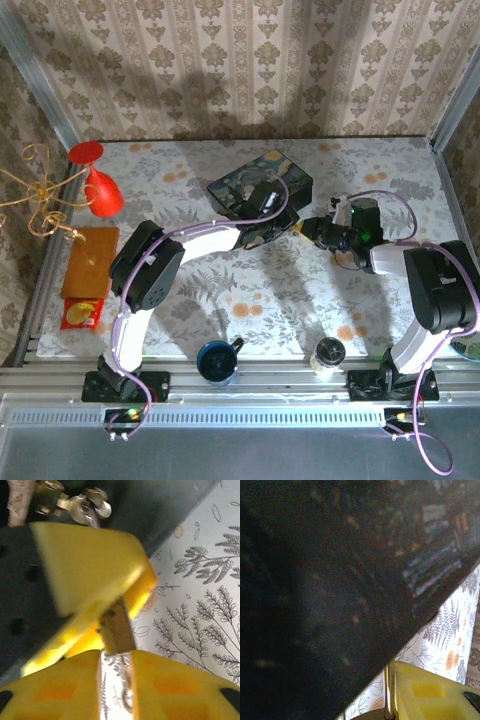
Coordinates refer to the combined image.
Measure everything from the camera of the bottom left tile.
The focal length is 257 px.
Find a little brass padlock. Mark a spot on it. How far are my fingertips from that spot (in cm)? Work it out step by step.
Where the fingertips would meet: pixel (114, 661), depth ~ 9.3 cm
Little brass padlock: pixel (116, 629), depth ~ 9.6 cm
Forward = object depth - fingertip depth = 9.6 - 9.3 = 0.3 cm
Right of the fingertips ~ 0.1 cm
Down from the fingertips ~ -1.1 cm
Total distance = sqrt(forward**2 + right**2 + down**2) = sqrt(0.3**2 + 0.1**2 + (-1.1)**2) = 1.1 cm
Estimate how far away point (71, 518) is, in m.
0.127
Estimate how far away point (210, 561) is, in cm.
16.5
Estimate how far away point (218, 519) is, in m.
0.162
